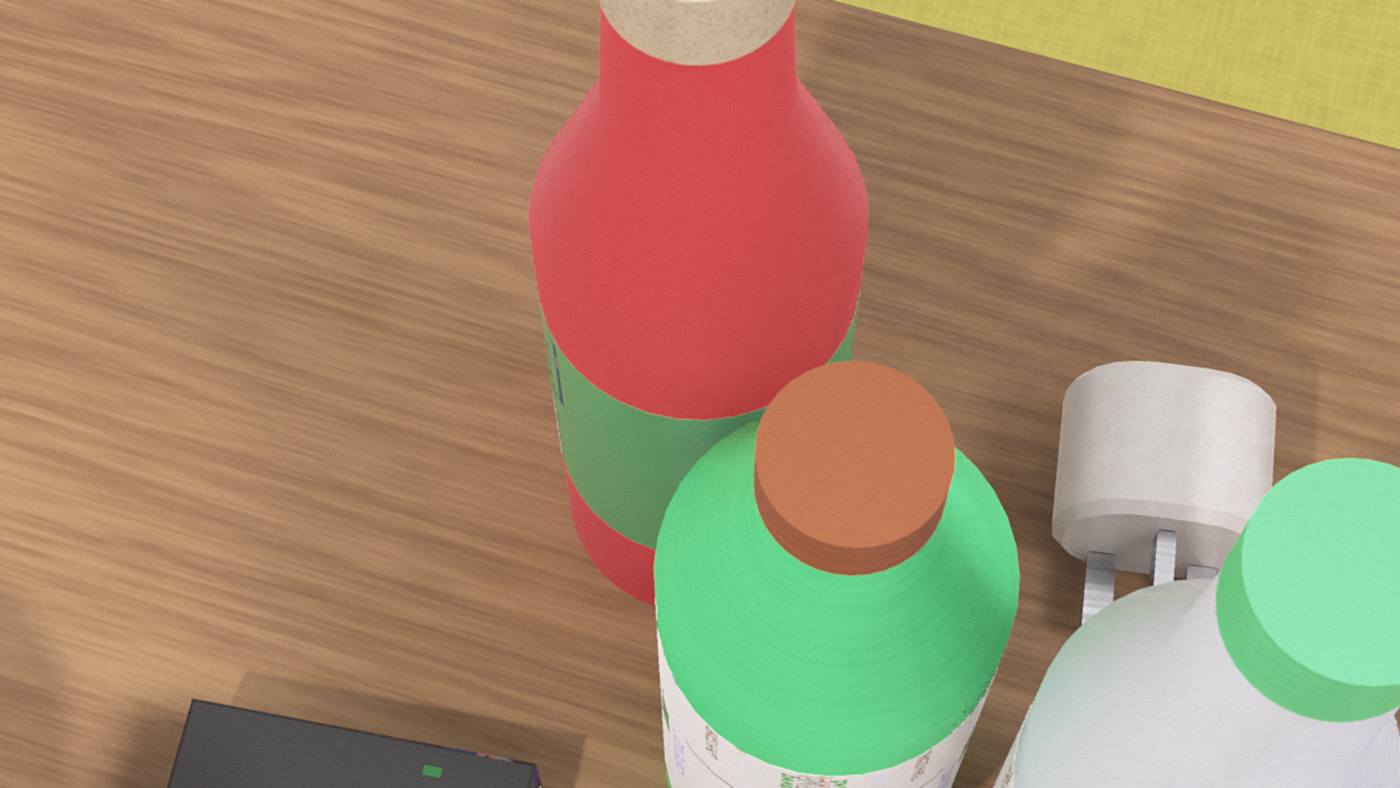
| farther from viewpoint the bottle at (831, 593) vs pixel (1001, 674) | pixel (1001, 674) |
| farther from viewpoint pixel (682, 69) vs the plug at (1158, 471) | the plug at (1158, 471) |
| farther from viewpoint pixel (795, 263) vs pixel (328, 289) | pixel (328, 289) |
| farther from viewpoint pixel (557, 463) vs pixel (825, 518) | pixel (557, 463) |
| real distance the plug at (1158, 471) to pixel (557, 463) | 14 cm |
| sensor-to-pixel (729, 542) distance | 39 cm |
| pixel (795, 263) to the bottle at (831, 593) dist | 6 cm |
